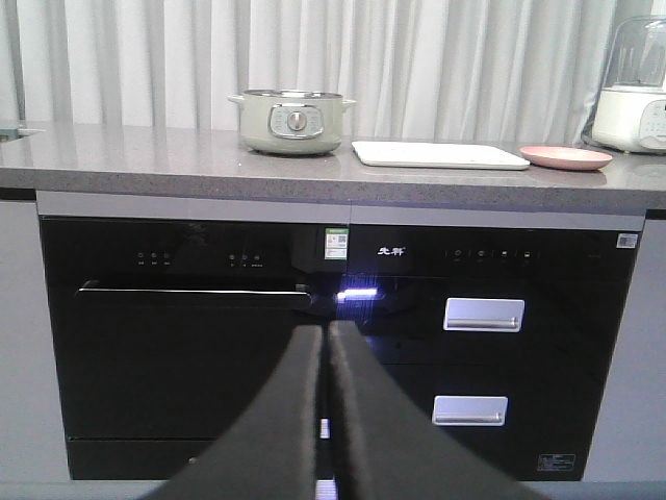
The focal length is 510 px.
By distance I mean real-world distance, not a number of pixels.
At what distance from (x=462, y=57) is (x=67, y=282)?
122.0 centimetres

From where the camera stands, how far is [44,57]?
58.94 inches

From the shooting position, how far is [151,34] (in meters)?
1.504

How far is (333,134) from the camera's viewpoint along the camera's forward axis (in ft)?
3.899

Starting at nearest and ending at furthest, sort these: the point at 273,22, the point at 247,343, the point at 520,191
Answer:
the point at 520,191 < the point at 247,343 < the point at 273,22

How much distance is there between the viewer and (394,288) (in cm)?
106.3

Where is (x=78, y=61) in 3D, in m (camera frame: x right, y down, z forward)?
(-0.698, -0.483, 1.502)

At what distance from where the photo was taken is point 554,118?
158.9cm

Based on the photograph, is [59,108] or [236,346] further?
[59,108]

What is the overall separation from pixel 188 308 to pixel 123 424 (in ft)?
1.046

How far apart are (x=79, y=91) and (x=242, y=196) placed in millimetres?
855

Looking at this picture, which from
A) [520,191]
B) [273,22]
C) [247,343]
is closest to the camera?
[520,191]

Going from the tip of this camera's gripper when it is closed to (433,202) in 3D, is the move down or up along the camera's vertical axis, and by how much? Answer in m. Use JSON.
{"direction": "up", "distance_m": 0.081}

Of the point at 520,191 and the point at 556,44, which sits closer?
the point at 520,191

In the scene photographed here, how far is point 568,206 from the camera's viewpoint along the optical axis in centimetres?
101.0

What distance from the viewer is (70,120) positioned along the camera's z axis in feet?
5.142

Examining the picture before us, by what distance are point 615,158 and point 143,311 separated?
1205 mm

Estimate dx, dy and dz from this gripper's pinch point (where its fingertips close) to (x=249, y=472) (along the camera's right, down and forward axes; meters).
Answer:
(-0.009, 0.000, -0.056)

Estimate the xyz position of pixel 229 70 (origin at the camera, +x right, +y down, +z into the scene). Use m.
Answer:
(-0.268, -0.465, 1.517)

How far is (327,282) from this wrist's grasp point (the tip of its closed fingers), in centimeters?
93.5

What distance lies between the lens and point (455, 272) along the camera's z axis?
3.472 ft

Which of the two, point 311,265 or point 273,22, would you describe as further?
point 273,22

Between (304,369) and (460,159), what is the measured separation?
3.793 feet

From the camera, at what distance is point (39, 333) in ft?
3.438

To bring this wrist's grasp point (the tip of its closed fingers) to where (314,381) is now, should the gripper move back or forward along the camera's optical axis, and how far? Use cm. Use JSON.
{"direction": "back", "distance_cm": 3.0}

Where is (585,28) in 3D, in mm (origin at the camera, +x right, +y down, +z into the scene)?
(775, -589, 1529)

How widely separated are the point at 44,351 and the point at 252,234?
0.492 metres
